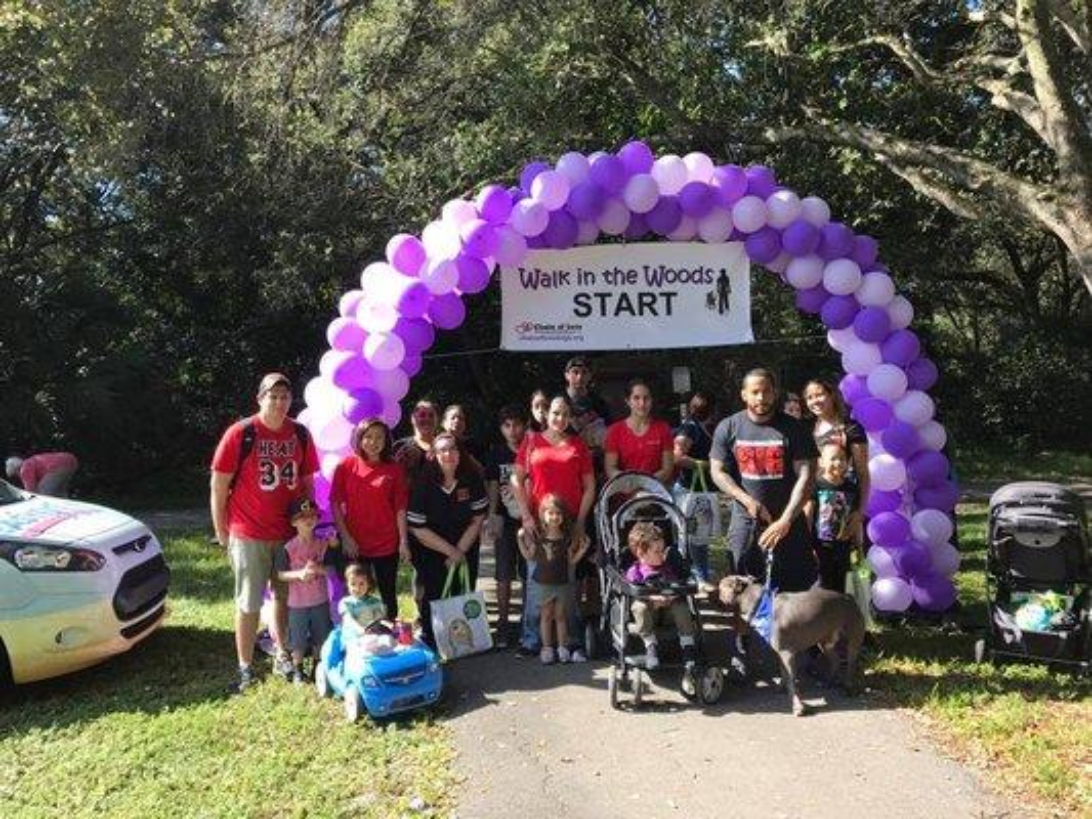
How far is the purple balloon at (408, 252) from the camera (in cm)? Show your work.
Opposite edges: (406, 233), (406, 276)
True span ≈ 30.1 cm
Span in the image = 276 - 233 = 43 px
Focal length ≈ 980 px
Depth = focal length * true span / span in the image = 980 * 30.1 / 43 = 686.0 cm
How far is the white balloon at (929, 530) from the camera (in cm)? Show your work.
Opposite edges: (910, 527), (954, 527)
True span ≈ 30.6 cm
Span in the image = 954 - 910 = 44 px
Depth = focal length * true span / span in the image = 980 * 30.6 / 44 = 681.5 cm
